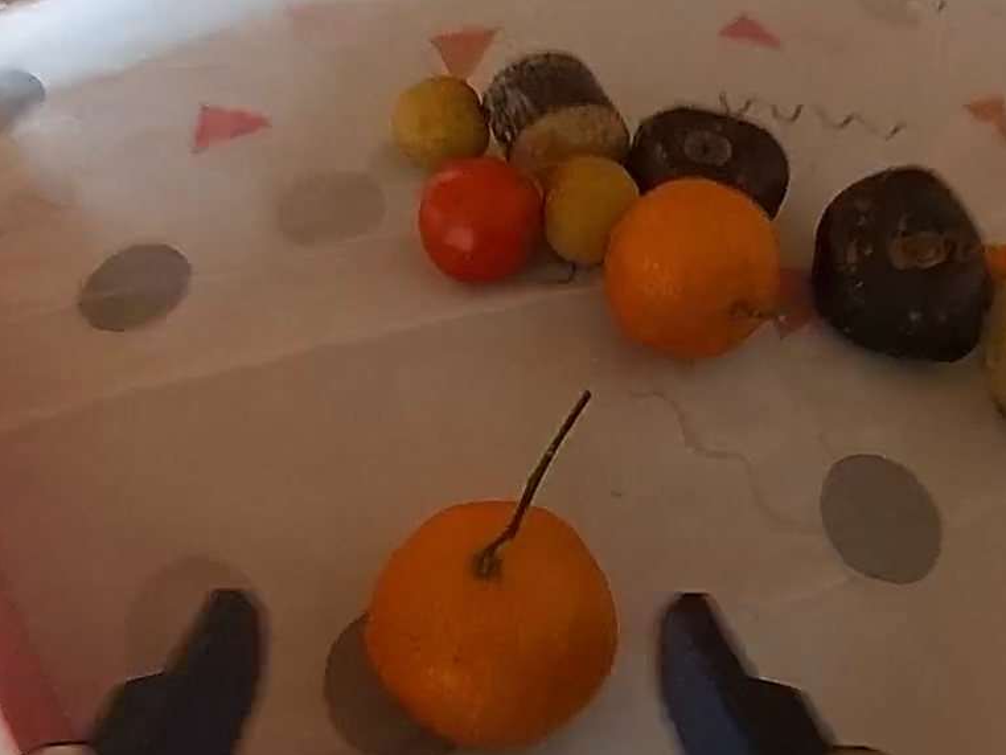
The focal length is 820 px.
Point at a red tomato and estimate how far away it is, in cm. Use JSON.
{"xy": [480, 212], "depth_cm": 18.2}
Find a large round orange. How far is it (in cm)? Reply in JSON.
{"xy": [694, 254], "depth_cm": 15.8}
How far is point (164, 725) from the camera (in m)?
0.076
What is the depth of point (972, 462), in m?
0.160
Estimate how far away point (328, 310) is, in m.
0.189
